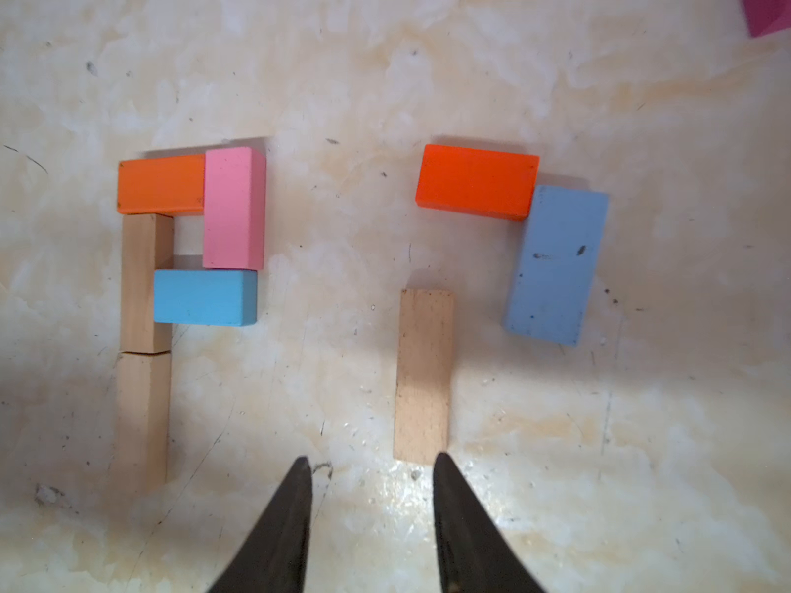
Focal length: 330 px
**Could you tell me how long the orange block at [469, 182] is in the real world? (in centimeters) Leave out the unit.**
5.0

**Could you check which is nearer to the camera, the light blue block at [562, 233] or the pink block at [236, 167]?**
light blue block

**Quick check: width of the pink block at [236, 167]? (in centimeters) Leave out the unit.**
3.3

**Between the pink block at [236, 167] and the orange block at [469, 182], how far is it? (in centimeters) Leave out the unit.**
12.0

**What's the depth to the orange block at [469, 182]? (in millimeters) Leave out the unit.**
151

